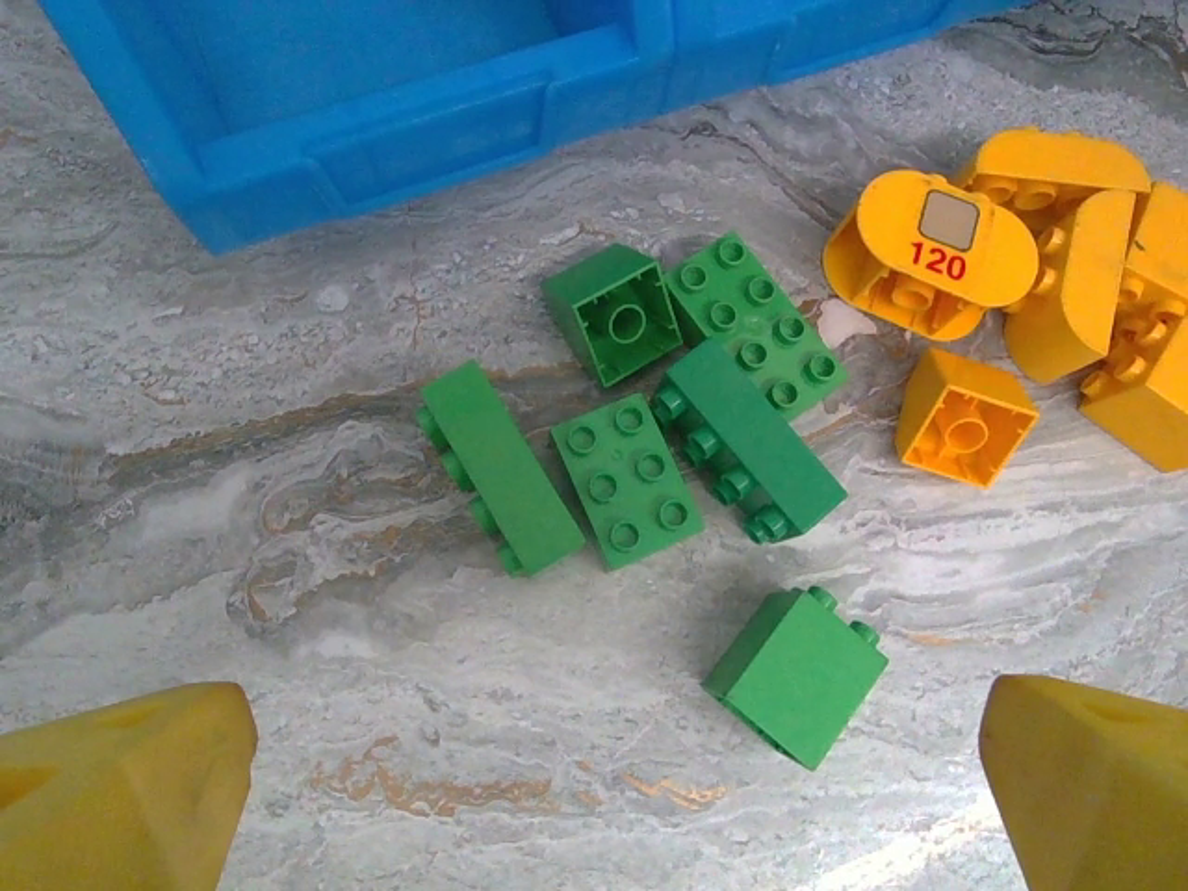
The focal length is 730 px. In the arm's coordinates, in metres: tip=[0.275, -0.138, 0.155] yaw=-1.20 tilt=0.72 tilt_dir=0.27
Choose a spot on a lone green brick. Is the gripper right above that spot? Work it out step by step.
Lone green brick: at (795, 676)
Where the gripper would land: (575, 676)
Error right in the image ≈ 0.061 m
Error up in the image ≈ 0.001 m
Image right, in the arm's axes = (cos(yaw), sin(yaw)) = (cos(-1.20), sin(-1.20)) = (0.362, -0.932)
Image up, in the arm's axes = (-sin(yaw), cos(yaw)) = (0.932, 0.362)
Move = error right × image right + error up × image up = 0.061 × (0.362, -0.932) + 0.001 × (0.932, 0.362) = (0.023, -0.056) m
New position = tip + move = (0.275, -0.138) + (0.023, -0.056) = (0.298, -0.194) m
Distance to move = √(0.023² + (-0.056)²) = 0.061 m
Lined up (within 0.02 m)? 0.061 ≥ 0.02, so no
